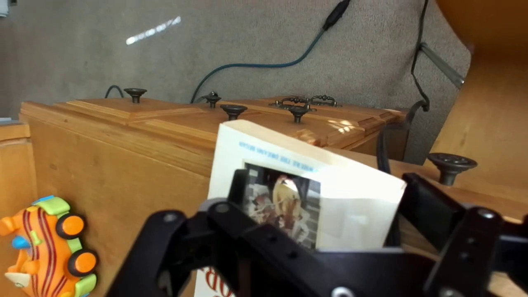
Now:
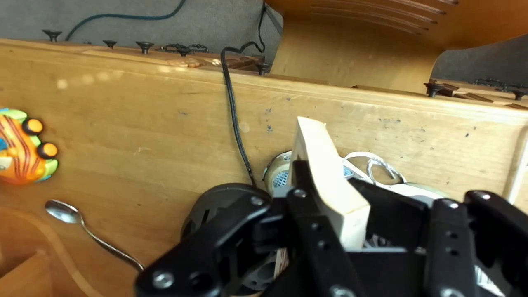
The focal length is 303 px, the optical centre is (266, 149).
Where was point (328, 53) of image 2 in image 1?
out of view
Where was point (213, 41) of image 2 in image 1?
[344, 90]
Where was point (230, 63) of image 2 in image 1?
[367, 126]
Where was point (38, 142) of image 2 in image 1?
[77, 248]
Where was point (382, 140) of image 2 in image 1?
out of view
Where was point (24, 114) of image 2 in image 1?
[65, 207]
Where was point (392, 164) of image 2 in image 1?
out of view
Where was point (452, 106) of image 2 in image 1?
out of view
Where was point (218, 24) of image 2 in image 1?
[351, 70]
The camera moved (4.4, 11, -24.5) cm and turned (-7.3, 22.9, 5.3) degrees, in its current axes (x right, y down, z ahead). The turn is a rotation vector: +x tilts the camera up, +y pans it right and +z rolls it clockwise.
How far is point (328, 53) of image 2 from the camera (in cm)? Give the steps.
Match in image 1: out of view, so can't triangulate
Depth ≈ 72.2 cm
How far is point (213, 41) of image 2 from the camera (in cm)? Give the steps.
Match in image 1: (344, 90)
Lens distortion: small
Without the rotation = (344, 90) rotated by (7.3, -22.9, -5.3) degrees = (214, 48)
Disparity in y = 48 - 41 = 7 px, too small to triangulate
Depth ≈ 115.4 cm
